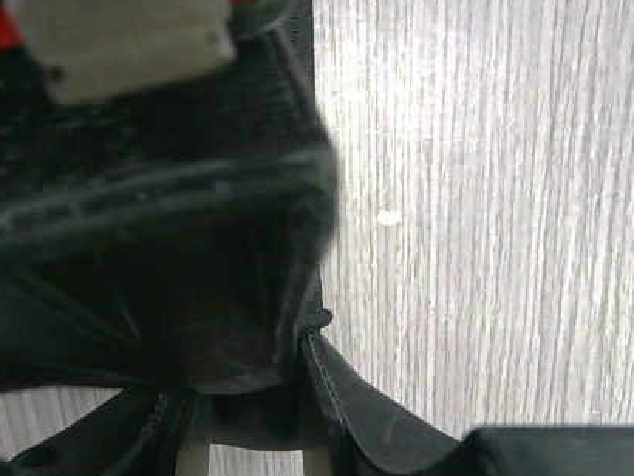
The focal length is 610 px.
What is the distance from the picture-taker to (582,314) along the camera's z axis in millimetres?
175

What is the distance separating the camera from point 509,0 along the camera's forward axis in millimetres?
148

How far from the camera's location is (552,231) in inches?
6.56

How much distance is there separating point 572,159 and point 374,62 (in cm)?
5.9

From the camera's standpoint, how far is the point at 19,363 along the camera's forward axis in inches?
2.84

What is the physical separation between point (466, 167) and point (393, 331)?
0.047 meters

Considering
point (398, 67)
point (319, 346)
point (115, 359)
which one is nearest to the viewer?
point (115, 359)

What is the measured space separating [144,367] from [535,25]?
4.87 inches

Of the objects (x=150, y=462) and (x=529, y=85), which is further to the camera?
(x=529, y=85)

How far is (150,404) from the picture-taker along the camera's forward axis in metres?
0.092

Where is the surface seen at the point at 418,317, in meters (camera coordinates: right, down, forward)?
(0.027, 0.022, 0.165)

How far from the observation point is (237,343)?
79 millimetres

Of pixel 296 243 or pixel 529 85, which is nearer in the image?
pixel 296 243

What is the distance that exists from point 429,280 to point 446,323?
14mm

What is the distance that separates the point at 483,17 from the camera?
0.148 meters

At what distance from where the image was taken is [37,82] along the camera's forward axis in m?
0.041

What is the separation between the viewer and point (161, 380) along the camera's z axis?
0.278 ft

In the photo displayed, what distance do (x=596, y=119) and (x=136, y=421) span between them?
135 mm

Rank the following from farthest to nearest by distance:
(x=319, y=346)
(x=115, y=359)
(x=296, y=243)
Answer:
(x=319, y=346)
(x=115, y=359)
(x=296, y=243)

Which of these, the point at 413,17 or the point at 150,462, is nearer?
the point at 150,462

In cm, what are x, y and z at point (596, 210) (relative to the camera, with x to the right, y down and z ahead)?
(7.4, -0.7, 16.8)

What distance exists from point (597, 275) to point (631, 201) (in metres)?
0.022

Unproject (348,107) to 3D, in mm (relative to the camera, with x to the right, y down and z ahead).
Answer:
(7, -31, 147)
